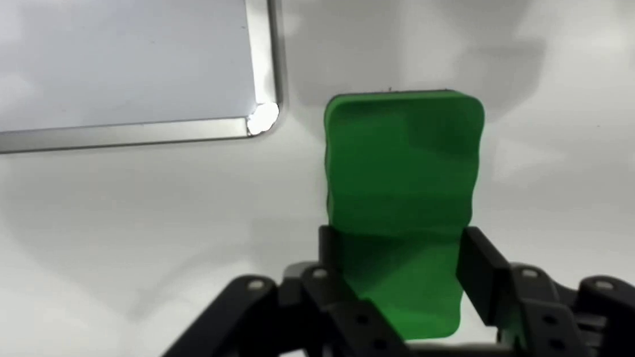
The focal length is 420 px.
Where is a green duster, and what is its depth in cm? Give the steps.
Position in the image: (403, 164)
Endpoints: (328, 216), (472, 214)
Size in the image = √((472 - 328)² + (216 - 214)²) = 144 px
Real size ≈ 5.6 cm
Distance from the camera = focal length × real size / size in the image = 420 × 5.6 / 144 = 16.3 cm
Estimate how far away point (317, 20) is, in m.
0.22
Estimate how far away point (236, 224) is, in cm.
27.4
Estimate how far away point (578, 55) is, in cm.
23.3
